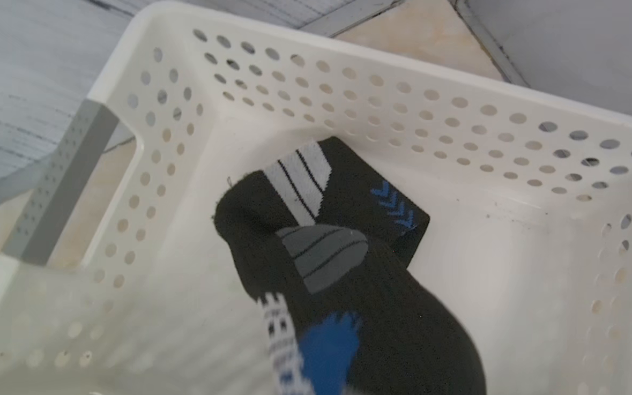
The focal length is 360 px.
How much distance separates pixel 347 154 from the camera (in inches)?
9.34

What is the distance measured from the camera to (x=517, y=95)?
167 mm

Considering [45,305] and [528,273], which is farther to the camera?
[528,273]

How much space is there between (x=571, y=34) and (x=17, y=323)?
36.8 centimetres

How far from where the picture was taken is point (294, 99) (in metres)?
0.233

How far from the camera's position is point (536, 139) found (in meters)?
0.182

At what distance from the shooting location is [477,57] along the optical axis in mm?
274

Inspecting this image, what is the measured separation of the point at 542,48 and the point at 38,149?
0.395 metres

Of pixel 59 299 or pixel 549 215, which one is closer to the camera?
pixel 59 299

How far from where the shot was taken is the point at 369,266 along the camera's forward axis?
17.3 cm

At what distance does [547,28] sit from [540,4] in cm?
1.7

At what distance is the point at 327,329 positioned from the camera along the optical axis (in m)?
0.155

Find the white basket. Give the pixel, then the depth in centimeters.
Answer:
(396, 64), 18.1 centimeters

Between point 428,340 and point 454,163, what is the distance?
117mm

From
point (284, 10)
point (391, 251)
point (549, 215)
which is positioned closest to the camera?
point (391, 251)

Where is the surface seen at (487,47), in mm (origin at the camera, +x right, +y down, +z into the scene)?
(145, -115, 305)

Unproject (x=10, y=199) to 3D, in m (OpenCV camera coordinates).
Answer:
(-0.230, 0.004, 0.298)

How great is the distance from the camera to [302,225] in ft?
0.672

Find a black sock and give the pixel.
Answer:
(375, 320)
